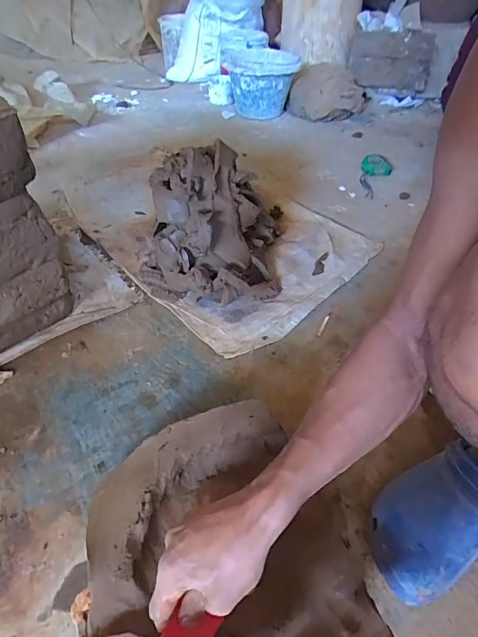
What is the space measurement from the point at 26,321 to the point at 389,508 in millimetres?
582

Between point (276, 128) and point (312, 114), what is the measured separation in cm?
11.7

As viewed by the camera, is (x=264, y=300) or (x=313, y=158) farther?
(x=313, y=158)

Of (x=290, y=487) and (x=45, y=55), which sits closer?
(x=290, y=487)

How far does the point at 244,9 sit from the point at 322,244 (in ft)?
3.436

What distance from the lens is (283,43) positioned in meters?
1.338

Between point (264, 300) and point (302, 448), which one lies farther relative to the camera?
point (264, 300)

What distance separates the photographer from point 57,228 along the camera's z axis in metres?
0.860

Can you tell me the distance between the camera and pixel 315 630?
368 millimetres

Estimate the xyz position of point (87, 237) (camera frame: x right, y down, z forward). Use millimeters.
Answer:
(-308, -165, 790)

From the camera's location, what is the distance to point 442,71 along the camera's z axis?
1.362m

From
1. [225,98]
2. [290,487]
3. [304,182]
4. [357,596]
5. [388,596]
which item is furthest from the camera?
[225,98]

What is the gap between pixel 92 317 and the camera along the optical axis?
0.673 metres

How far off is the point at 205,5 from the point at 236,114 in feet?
1.272

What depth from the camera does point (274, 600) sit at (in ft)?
1.223

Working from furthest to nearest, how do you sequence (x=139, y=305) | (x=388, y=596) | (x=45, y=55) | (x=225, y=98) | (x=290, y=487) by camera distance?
(x=45, y=55)
(x=225, y=98)
(x=139, y=305)
(x=388, y=596)
(x=290, y=487)

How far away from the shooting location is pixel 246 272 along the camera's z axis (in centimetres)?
71.4

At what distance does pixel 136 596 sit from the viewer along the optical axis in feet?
1.253

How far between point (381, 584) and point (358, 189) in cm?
86.3

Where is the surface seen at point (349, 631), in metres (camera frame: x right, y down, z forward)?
(0.102, 0.288, 0.355)

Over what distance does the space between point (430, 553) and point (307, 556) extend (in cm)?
12.8

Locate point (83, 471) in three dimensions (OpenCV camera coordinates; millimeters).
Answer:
(-203, 200, 505)

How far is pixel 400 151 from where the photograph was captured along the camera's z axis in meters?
1.156
